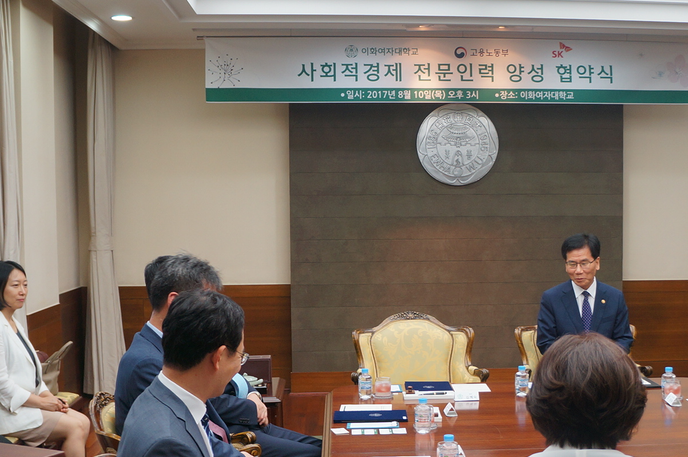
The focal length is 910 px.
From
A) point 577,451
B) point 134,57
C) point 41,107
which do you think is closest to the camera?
point 577,451

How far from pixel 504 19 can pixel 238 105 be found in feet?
8.00

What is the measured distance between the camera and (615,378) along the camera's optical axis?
63.5 inches

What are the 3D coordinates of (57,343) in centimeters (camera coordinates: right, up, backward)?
(-202, -83, -682)

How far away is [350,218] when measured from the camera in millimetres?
7566

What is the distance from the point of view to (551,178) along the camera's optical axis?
7497 mm

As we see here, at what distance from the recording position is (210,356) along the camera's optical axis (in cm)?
241

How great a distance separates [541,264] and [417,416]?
423 centimetres

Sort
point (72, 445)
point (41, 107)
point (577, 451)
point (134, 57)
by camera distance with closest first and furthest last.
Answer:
point (577, 451)
point (72, 445)
point (41, 107)
point (134, 57)

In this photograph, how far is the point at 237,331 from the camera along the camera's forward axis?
8.03ft

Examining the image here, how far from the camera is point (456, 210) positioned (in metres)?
7.52

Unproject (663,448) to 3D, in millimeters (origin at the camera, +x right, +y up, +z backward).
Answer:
(1143, -787, -3112)

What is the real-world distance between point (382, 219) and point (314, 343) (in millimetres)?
1168

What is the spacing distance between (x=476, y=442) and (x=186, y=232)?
490cm

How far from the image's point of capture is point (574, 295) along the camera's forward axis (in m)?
5.25

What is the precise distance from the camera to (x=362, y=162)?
7538 mm

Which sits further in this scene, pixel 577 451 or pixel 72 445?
pixel 72 445

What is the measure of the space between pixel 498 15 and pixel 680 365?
11.4 ft

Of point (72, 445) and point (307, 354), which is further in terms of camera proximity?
point (307, 354)

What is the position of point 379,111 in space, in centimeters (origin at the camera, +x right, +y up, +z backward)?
(30, 94, -753)

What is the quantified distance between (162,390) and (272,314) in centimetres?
541

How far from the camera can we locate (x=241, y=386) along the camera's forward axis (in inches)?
169
